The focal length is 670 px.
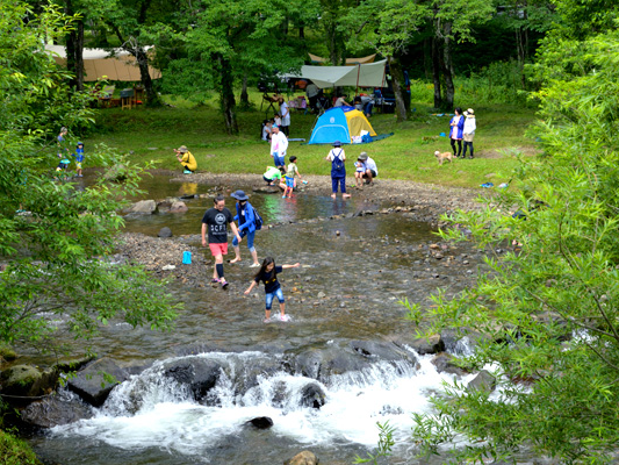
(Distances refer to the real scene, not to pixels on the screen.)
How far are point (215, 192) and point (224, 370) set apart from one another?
16284mm

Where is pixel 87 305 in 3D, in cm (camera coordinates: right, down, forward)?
(-264, 86, 806)

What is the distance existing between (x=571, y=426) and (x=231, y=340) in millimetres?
7949

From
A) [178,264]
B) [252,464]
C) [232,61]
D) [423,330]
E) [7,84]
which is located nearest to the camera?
[7,84]

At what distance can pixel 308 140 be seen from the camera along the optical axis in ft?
118

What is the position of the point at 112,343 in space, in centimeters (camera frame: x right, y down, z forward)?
(-356, 200, 1219)

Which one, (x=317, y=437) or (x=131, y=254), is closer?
(x=317, y=437)

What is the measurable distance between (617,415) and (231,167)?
27.2m

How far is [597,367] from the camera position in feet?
15.4

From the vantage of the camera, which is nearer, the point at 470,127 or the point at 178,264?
the point at 178,264

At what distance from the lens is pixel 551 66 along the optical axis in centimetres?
1990

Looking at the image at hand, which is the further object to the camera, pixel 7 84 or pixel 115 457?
pixel 115 457

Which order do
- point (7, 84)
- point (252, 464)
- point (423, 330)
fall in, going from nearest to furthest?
point (7, 84), point (252, 464), point (423, 330)

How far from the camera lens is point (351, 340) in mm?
11871

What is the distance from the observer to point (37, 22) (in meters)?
8.08

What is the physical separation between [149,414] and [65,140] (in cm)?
478

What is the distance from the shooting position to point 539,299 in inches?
175

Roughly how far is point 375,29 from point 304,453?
1183 inches

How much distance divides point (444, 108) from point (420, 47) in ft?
46.8

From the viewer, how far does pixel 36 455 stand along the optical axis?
9.13 m

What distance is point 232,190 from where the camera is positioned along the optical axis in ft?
88.6

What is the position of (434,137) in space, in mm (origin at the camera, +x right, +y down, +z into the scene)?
(5836, -4404, 30865)

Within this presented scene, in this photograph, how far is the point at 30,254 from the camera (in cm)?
838
